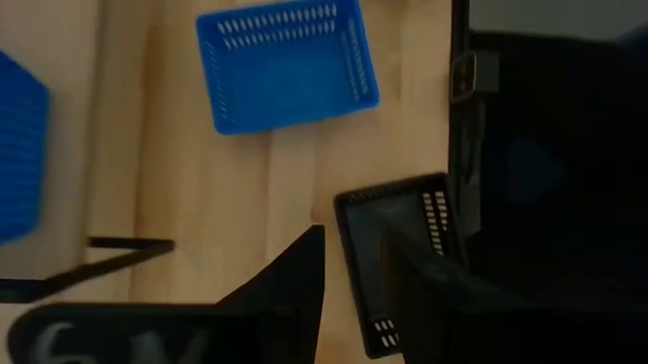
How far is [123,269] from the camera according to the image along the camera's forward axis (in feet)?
1.101

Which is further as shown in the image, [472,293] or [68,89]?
[68,89]

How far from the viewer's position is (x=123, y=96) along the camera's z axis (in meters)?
0.343

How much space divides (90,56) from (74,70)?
0.87 inches

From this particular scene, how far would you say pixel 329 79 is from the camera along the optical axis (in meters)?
0.363

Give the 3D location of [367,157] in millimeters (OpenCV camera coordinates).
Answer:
(45, -31, 366)

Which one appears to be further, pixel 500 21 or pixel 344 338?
pixel 500 21

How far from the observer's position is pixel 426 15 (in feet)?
1.239

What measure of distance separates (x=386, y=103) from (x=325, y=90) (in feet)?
0.230

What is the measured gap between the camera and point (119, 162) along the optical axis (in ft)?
1.116

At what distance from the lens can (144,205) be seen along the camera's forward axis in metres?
0.341

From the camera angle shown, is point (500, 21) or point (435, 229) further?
point (500, 21)

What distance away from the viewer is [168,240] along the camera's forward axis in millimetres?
342

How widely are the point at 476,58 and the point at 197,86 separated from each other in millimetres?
288

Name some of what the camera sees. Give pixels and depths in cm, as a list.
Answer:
- black basket (367, 241): 35.9 cm
- blue basket (287, 63): 36.0 cm

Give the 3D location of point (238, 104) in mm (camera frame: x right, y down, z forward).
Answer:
(-95, -87, 353)

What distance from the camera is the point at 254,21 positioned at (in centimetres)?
32.1

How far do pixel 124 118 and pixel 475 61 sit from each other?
36.4cm
